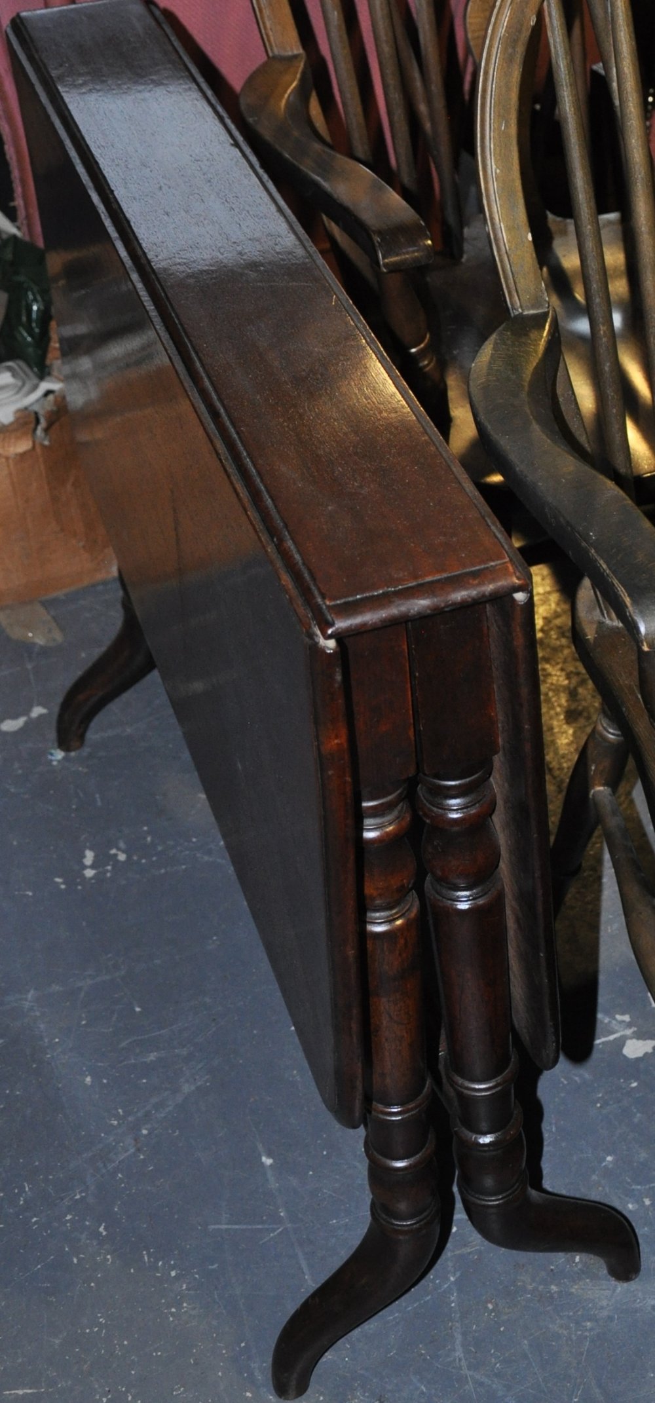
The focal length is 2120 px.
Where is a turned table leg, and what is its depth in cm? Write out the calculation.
Position in the image: (484, 953)
Endpoints: (428, 621), (529, 1250)
Apparent size = sqrt((529 - 428)**2 + (1250 - 621)**2) = 637 px
Real size ~ 58.5 cm
Distance = focal length * real size / apparent size = 2120 * 58.5 / 637 = 194.7 cm
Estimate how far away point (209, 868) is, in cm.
282.2
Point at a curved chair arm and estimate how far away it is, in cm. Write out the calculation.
Position in the image: (329, 169)
Endpoints: (250, 76), (415, 267)
Apparent size = sqrt((415 - 250)**2 + (267 - 76)**2) = 252 px
Real size ~ 27.5 cm
Distance = focal length * real size / apparent size = 2120 * 27.5 / 252 = 231.3 cm
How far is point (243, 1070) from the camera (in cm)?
255.6
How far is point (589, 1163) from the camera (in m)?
2.42
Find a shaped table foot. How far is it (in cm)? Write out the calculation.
Position in the image: (104, 679)
Endpoints: (59, 748), (141, 626)
Apparent size = sqrt((141 - 59)**2 + (748 - 626)**2) = 147 px
Real size ~ 20.8 cm
Distance = focal length * real size / apparent size = 2120 * 20.8 / 147 = 300.0 cm
